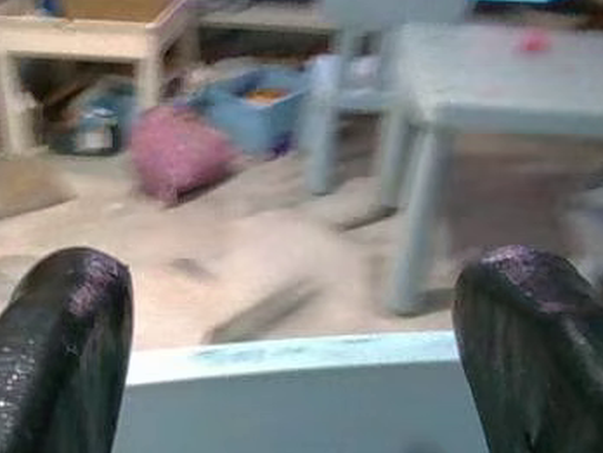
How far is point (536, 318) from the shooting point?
0.08 metres

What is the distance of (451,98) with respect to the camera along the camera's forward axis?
1.25 m

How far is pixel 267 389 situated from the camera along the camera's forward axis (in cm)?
38.2

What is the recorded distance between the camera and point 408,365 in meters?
0.39

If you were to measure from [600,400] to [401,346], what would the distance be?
0.34m

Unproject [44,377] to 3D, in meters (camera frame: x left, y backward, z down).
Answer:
(0.025, -0.065, 0.014)

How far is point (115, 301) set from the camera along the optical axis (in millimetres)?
90

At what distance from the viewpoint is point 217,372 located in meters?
0.38

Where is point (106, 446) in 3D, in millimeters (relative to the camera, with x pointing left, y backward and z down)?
(25, -87, 28)

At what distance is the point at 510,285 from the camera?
0.289ft

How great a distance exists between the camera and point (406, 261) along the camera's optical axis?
136.1 centimetres

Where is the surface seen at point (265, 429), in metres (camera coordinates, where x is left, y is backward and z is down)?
(0.020, -0.392, 0.115)

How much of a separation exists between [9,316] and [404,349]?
1.118 ft

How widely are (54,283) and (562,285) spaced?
0.06m

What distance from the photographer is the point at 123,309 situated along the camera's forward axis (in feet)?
0.31
